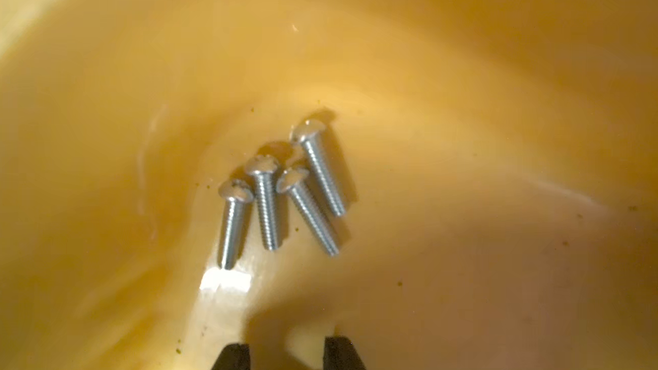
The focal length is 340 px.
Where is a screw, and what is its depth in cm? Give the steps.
Pixel: (262, 167)
Edges: (262, 155), (263, 244)
Apparent span = sqrt((263 - 262)^2 + (244 - 155)^2) = 89 px
Physical span: about 2.3 cm
Depth = focal length * physical span / apparent span = 340 * 2.3 / 89 = 8.8 cm
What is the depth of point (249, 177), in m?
0.09
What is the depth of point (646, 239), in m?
0.08
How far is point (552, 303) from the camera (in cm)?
8.7
